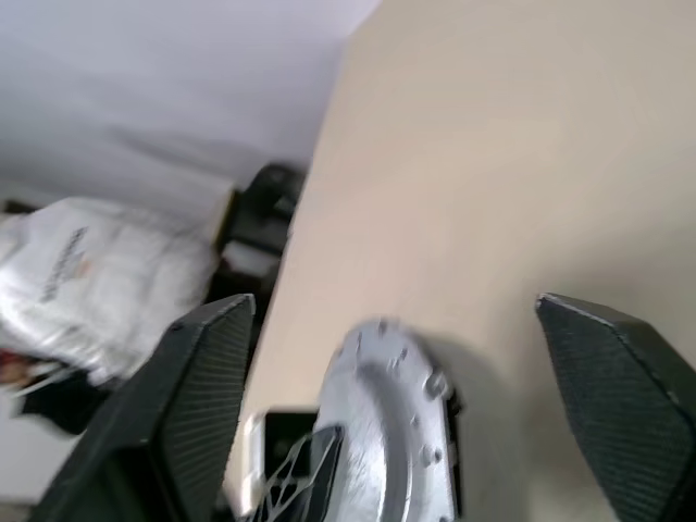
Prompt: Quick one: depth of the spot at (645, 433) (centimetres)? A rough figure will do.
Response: Approx. 7 cm.

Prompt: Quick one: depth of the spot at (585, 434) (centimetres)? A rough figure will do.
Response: Approx. 8 cm.

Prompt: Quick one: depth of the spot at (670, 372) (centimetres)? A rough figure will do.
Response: Approx. 6 cm.

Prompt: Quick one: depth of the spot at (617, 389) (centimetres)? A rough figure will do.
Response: Approx. 7 cm.

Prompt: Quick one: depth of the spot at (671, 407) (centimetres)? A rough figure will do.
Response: Approx. 6 cm.

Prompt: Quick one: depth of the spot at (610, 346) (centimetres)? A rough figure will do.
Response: Approx. 7 cm.

